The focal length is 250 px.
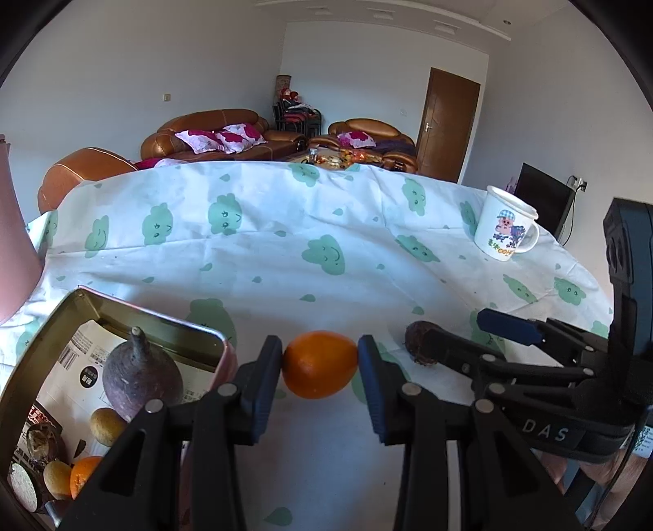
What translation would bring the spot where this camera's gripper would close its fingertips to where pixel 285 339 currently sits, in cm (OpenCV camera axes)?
(-2.5, 0.9, 4.6)

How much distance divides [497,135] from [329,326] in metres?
3.862

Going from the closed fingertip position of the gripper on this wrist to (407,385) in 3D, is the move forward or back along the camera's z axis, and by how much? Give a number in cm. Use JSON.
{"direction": "back", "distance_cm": 5.1}

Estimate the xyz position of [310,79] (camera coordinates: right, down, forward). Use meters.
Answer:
(-0.158, -3.503, 3.329)

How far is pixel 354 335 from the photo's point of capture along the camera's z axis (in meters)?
0.188

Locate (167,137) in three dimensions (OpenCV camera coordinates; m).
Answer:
(-1.454, -1.367, 1.781)

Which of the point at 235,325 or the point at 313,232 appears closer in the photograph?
the point at 235,325

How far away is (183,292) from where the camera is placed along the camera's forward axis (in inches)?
7.80

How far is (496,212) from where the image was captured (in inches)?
11.53

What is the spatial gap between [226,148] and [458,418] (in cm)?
265.3

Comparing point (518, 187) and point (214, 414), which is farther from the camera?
point (518, 187)

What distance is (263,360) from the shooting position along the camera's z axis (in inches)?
3.72

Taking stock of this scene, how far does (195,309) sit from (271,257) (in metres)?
0.099

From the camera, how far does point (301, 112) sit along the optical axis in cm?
331.7

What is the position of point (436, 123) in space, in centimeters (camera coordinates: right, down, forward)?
(194.2, -257.6, 320.1)

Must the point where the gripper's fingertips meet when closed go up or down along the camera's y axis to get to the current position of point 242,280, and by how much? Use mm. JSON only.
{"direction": "up", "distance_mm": 34}

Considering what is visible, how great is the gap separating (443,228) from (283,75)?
15.631ft

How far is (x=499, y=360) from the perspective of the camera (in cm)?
9.3

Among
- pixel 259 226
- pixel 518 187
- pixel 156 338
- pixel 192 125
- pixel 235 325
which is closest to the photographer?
pixel 156 338

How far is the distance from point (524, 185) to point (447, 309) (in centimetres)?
207.5

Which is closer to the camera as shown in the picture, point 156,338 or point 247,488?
point 247,488

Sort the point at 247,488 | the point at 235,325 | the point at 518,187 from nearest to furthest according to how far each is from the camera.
1. the point at 247,488
2. the point at 235,325
3. the point at 518,187

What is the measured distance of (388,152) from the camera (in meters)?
3.012

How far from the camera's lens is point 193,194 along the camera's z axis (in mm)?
283

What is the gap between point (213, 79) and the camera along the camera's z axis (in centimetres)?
221.2

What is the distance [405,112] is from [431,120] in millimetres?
451

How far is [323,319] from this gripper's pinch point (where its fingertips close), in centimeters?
6.6
